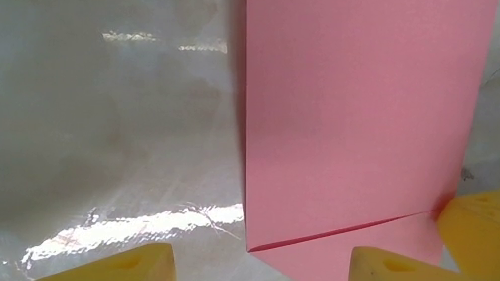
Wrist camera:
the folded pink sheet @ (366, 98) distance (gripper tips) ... 6.7 cm
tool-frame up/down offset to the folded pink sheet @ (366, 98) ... up 2.1 cm
